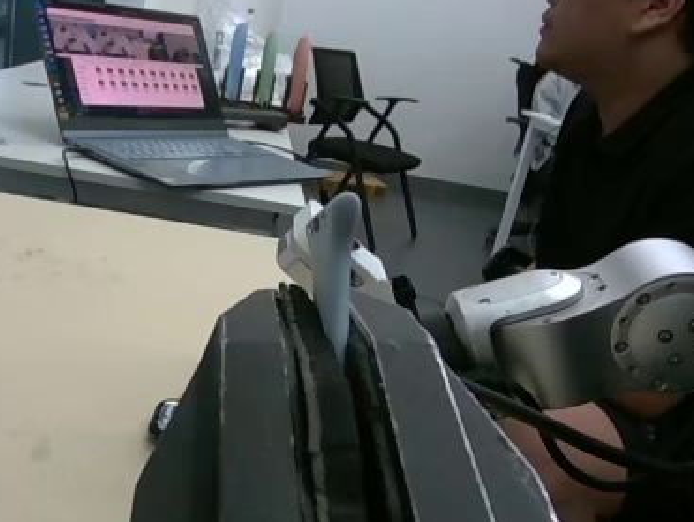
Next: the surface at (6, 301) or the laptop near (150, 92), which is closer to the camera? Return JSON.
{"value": "surface at (6, 301)"}

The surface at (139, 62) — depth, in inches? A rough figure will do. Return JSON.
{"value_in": 46}

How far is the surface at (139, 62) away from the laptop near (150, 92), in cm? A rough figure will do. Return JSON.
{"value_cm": 5}

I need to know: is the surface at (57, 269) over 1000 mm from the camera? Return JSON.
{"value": false}

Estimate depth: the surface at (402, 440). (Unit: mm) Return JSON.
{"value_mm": 65}

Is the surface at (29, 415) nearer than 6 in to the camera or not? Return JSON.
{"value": false}

